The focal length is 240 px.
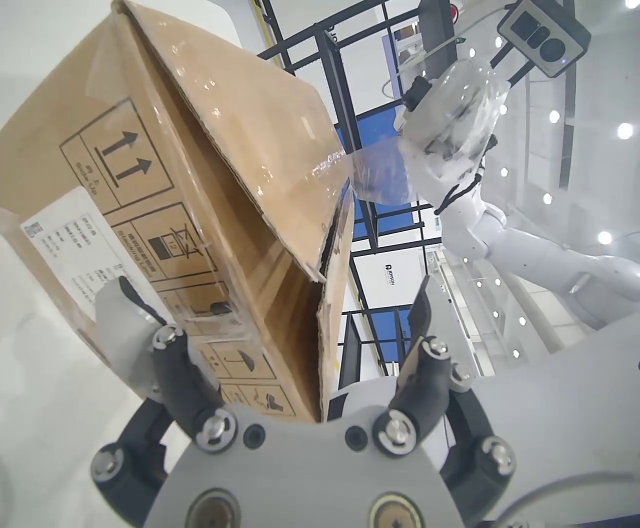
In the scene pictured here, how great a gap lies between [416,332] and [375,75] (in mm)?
2870

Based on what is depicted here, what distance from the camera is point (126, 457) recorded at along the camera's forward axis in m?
0.063

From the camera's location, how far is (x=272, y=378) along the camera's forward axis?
0.142m

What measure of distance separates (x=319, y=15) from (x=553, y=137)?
363.9 cm

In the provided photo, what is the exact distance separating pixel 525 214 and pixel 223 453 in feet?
18.905

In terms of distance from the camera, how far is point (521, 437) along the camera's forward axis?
11.28 inches

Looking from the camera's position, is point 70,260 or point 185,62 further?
point 70,260

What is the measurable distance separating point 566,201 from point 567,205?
0.064 m

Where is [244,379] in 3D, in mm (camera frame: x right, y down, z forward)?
(-38, 69, 148)

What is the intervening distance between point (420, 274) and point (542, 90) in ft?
10.303

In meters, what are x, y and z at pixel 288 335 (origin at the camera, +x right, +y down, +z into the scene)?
(-0.010, 0.040, 0.143)

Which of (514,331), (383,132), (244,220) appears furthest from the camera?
(514,331)

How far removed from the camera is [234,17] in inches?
67.05

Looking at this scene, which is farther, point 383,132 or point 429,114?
point 383,132

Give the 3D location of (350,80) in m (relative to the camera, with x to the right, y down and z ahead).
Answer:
(0.434, -1.834, 2.265)

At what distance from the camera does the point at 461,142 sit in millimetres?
198

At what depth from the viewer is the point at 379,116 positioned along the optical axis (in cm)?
235.3

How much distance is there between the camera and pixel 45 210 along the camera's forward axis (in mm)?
112

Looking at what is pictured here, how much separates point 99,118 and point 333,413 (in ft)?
1.951

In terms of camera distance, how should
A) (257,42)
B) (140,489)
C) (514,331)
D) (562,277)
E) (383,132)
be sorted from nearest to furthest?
(140,489) → (562,277) → (257,42) → (383,132) → (514,331)

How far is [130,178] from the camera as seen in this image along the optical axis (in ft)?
0.305

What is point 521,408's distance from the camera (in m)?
0.313

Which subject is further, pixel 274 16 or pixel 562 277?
pixel 274 16
